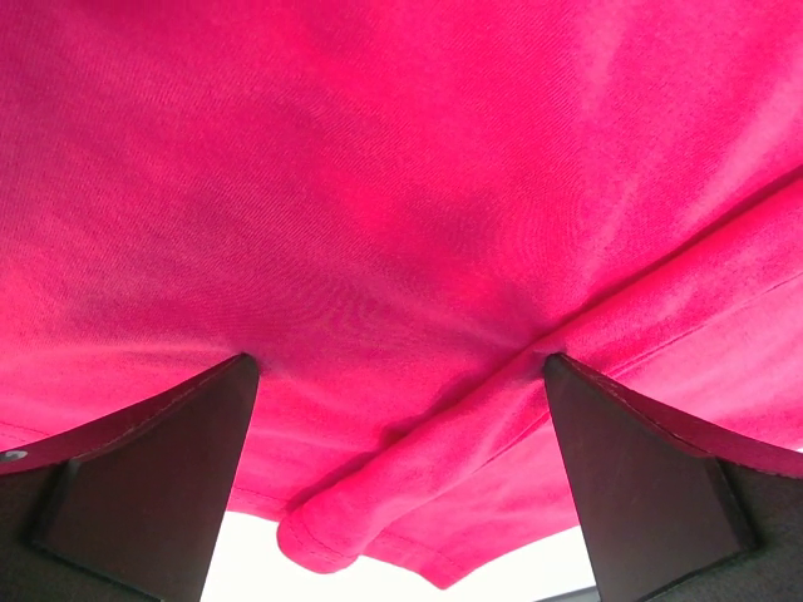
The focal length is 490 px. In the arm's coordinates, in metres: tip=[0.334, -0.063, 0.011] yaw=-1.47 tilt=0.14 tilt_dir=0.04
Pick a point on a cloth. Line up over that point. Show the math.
Cloth: pixel (399, 201)
Spot straight below the gripper: (391, 371)
Error right in the picture ≈ 0.003 m
Error up in the picture ≈ 0.060 m
Picture right, in the arm's axes = (cos(yaw), sin(yaw)) = (cos(-1.47), sin(-1.47)) = (0.101, -0.995)
Picture up, in the arm's axes = (-sin(yaw), cos(yaw)) = (0.995, 0.101)
Move = error right * picture right + error up * picture up = 0.003 * (0.101, -0.995) + 0.060 * (0.995, 0.101) = (0.060, 0.003) m
Goal = tip + move = (0.334, -0.063) + (0.060, 0.003) = (0.394, -0.060) m
Length of the move = sqrt(0.060^2 + 0.003^2) = 0.060 m
Lined up before moving (within 0.02 m)? 0.060 >= 0.02, so no
